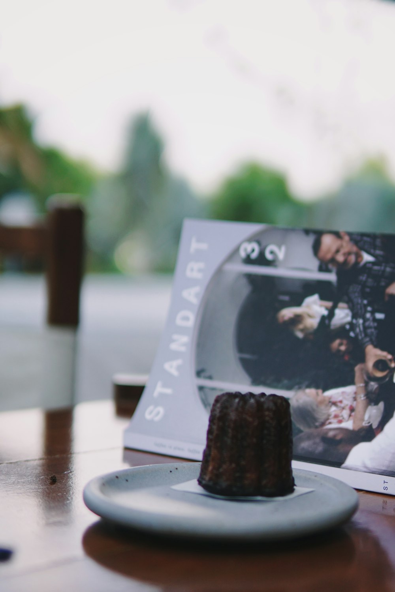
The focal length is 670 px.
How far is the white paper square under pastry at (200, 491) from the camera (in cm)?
55.8
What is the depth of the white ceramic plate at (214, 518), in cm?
51.2
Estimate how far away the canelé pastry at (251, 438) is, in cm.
53.8
